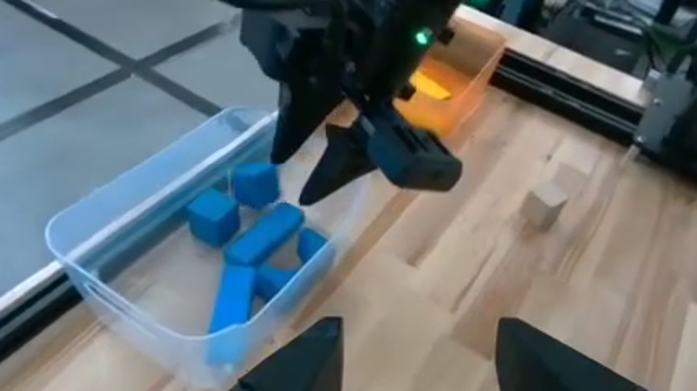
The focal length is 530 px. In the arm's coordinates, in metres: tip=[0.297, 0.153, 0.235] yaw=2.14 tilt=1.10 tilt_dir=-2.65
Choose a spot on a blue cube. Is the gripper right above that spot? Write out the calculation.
Blue cube: pixel (213, 216)
Spot straight below the gripper: below the picture
Error right in the picture ≈ -0.113 m
Error up in the picture ≈ 0.241 m
Picture right, in the arm's axes = (cos(yaw), sin(yaw)) = (cos(2.14), sin(2.14)) = (-0.539, 0.842)
Picture up, in the arm's axes = (-sin(yaw), cos(yaw)) = (-0.842, -0.539)
Move = error right × picture right + error up × picture up = -0.113 × (-0.539, 0.842) + 0.241 × (-0.842, -0.539) = (-0.142, -0.225) m
Target = tip + move = (0.297, 0.153) + (-0.142, -0.225) = (0.155, -0.072) m
Length of the move = √((-0.142)² + (-0.225)²) = 0.266 m
Lined up (within 0.02 m)? 0.266 ≥ 0.02, so no
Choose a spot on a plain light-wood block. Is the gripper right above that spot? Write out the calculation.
Plain light-wood block: pixel (545, 201)
Spot straight below the gripper: below the picture
Error right in the picture ≈ 0.179 m
Error up in the picture ≈ 0.314 m
Picture right, in the arm's axes = (cos(yaw), sin(yaw)) = (cos(2.14), sin(2.14)) = (-0.539, 0.842)
Picture up, in the arm's axes = (-sin(yaw), cos(yaw)) = (-0.842, -0.539)
Move = error right × picture right + error up × picture up = 0.179 × (-0.539, 0.842) + 0.314 × (-0.842, -0.539) = (-0.361, -0.019) m
Target = tip + move = (0.297, 0.153) + (-0.361, -0.019) = (-0.064, 0.134) m
Length of the move = √((-0.361)² + (-0.019)²) = 0.361 m
Lined up (within 0.02 m)? 0.361 ≥ 0.02, so no
